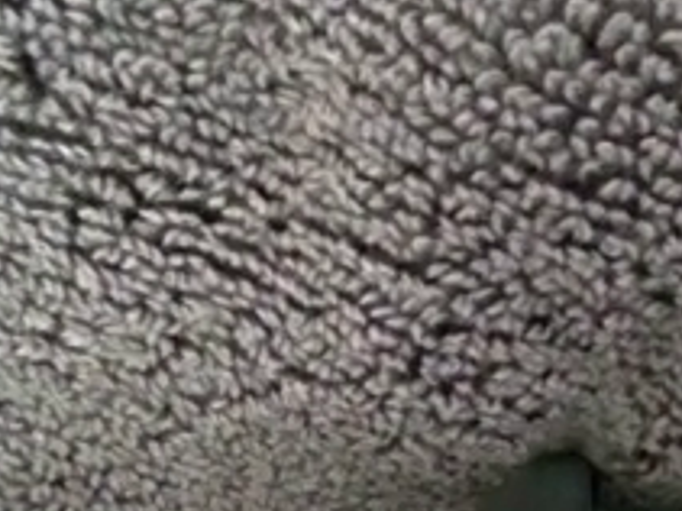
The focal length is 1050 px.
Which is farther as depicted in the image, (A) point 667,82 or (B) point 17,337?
(B) point 17,337

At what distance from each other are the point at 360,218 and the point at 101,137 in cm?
2.5

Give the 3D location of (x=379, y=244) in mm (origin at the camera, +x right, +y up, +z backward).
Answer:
(4, 1, -99)

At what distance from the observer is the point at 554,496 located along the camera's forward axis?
86mm

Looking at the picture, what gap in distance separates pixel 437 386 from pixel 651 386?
0.80 inches

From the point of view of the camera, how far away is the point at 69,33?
103 millimetres

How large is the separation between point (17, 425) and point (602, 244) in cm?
6.5

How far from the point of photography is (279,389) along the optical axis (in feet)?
0.35

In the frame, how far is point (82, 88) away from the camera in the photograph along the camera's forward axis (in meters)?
0.10

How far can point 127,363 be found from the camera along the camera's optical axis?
0.365ft

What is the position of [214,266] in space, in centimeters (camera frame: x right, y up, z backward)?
(-1.1, -0.1, -10.5)

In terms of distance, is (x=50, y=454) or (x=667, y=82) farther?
(x=50, y=454)

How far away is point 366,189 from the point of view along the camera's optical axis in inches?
3.85

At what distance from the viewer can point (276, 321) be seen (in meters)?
0.10

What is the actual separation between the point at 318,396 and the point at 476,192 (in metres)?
0.03

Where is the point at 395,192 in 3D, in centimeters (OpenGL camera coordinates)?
(0.5, 0.6, -9.7)

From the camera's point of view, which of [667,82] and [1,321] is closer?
[667,82]

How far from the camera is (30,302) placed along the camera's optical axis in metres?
0.11

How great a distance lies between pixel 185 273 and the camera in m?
0.11

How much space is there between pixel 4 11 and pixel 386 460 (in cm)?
5.4
